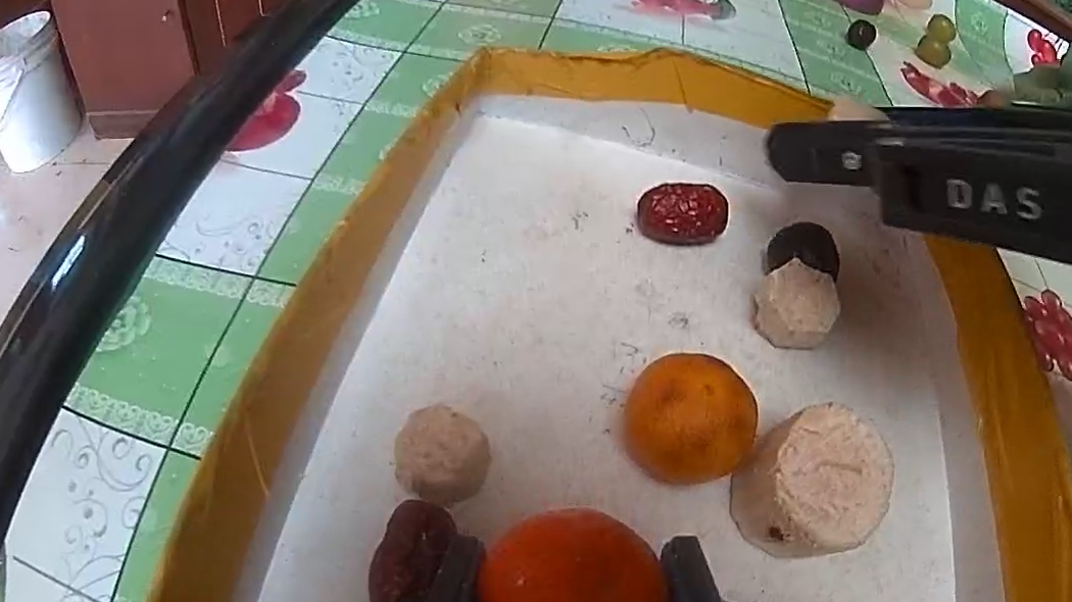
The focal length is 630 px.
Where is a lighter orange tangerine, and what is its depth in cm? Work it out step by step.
Location: (690, 415)
Edges: (620, 418), (760, 418)
Span in pixels = 760 - 620 = 140 px
Real span ≈ 3.3 cm
Depth = focal length × real span / span in pixels = 630 × 3.3 / 140 = 14.8 cm
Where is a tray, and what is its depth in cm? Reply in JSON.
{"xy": [1025, 405], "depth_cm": 14.2}
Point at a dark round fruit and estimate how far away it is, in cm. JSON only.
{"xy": [802, 250], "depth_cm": 18.5}
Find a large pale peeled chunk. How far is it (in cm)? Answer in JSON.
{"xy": [816, 482], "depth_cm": 13.3}
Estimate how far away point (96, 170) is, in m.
1.159
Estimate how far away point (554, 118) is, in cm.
21.7
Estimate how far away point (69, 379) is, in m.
0.141
